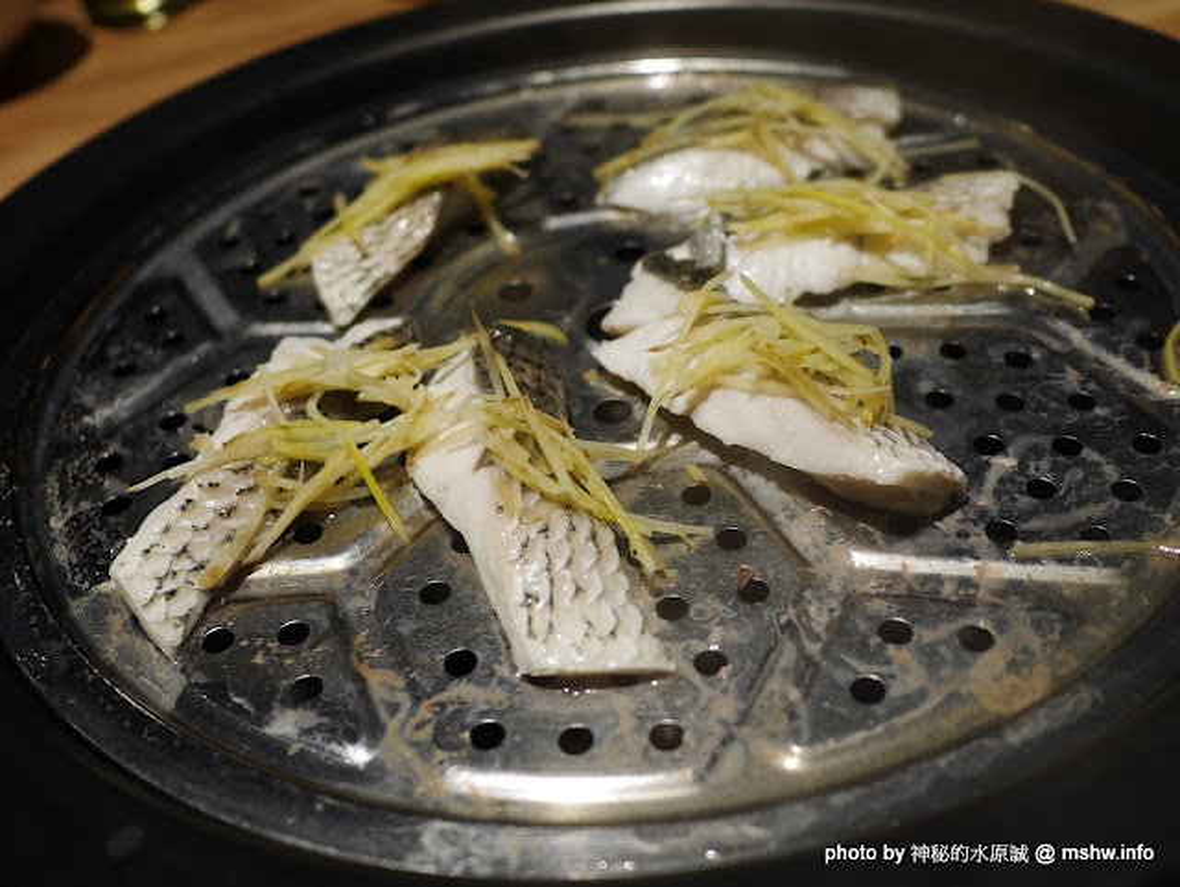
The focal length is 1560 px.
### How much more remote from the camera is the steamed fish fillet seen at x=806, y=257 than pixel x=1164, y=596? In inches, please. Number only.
2.7

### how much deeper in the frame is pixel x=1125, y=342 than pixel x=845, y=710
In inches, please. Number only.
2.3

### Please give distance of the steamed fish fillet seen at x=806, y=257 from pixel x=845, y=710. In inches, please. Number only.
4.7

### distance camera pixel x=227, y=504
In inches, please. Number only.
12.5

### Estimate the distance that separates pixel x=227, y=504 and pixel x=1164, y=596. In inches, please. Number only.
7.2

